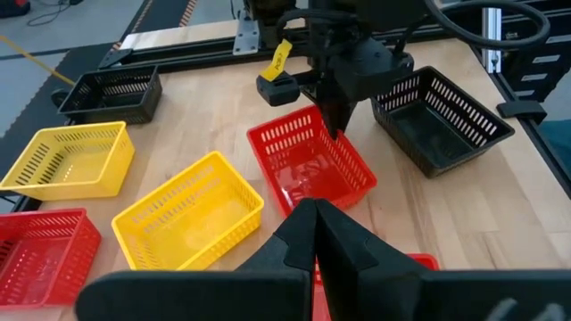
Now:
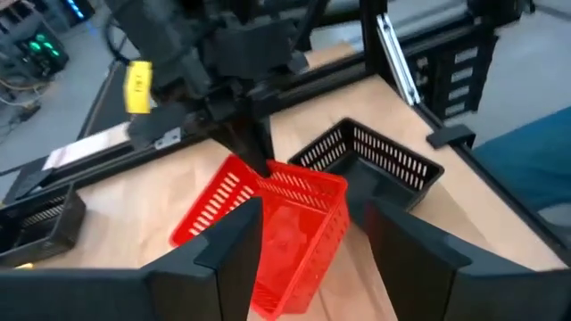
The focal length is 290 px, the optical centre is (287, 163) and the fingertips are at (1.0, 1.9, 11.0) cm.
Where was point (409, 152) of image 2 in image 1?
[484, 110]
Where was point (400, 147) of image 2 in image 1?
[477, 104]
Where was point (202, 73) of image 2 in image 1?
out of view
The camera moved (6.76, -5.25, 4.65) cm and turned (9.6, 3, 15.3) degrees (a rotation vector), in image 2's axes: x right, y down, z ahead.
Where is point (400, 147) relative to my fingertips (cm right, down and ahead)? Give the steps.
Match in image 1: (477, 104)
Lens distortion: small
With the camera's turn undone = (477, 104) rotated by (-9.6, -3, -15.3) degrees = (436, 111)
Disparity in x = 436 − 400 = 36 px
Pixels from centre = 436 − 287 = 149 px
Depth = (focal length × move right − pixels from centre × move ahead) / disparity = (290 × 6.76 − 149 × 4.65) / 36 = (1960.4 − 692.85) / 36 = 1267.55 / 36 = 35.2 cm
Right of the camera = (x − centre x) × depth / focal length = (400 − 287) × 35.2 / 290 = 13.7 cm
Down from the camera = (y − centre y) × depth / focal length = (147 − 163) × 35.2 / 290 = -1.9 cm
Offset = (right, down, depth) − fingertips = (13.7, -1.9, 35.2) − (1.0, 1.9, 11.0) = (12.7, -3.8, 24.2) cm
Between the fingers? no
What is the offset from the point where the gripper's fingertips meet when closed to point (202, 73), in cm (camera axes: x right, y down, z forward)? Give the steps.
Match in image 1: out of view, so can't triangulate
Depth by eye ≈ 22.2 cm
Right of the camera = (x − centre x) × depth / focal length = (202 − 287) × 22.2 / 290 = -6.5 cm
Down from the camera = (y − centre y) × depth / focal length = (73 − 163) × 22.2 / 290 = -6.9 cm
Offset = (right, down, depth) − fingertips = (-6.5, -6.9, 22.2) − (1.0, 1.9, 11.0) = (-7.5, -8.8, 11.2) cm
Between the fingers? no
